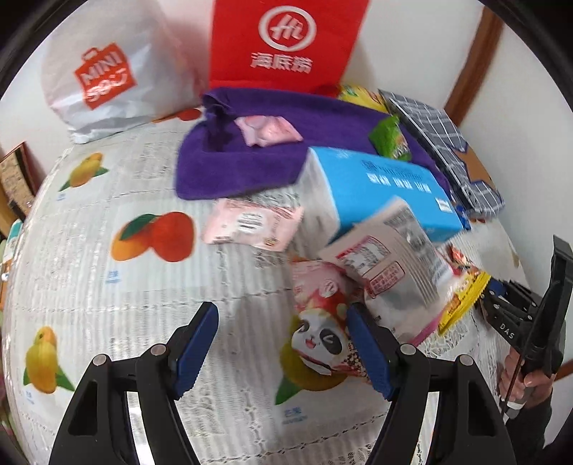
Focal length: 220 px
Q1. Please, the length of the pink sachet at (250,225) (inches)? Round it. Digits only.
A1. 3

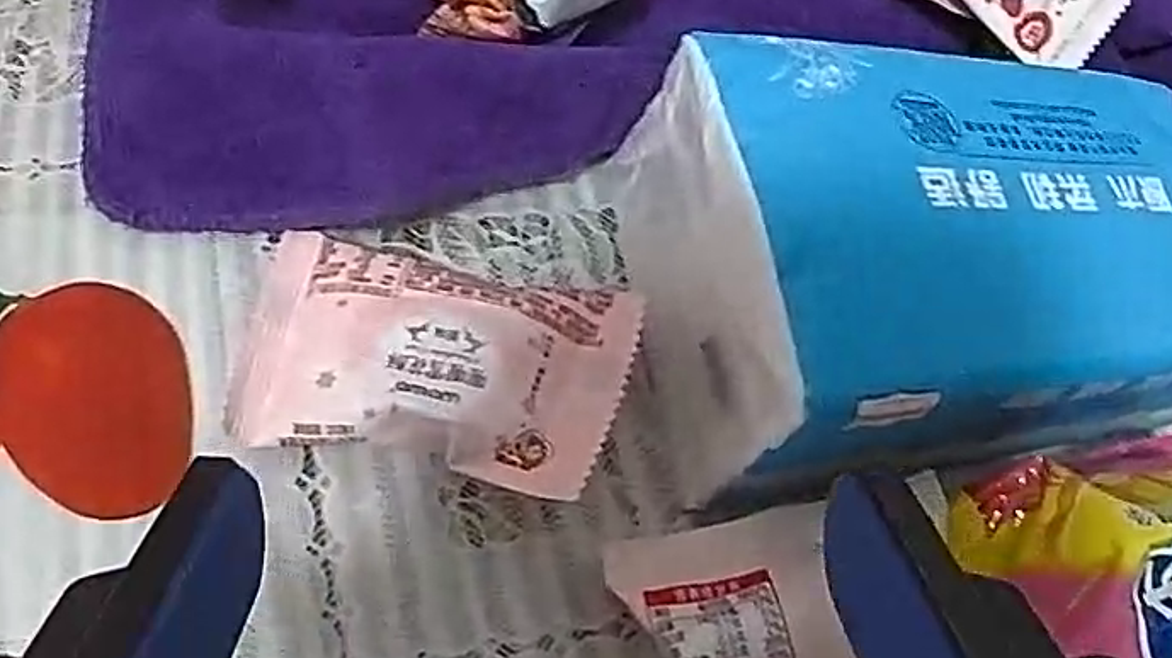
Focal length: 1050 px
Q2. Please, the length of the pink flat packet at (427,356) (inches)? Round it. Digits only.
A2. 3

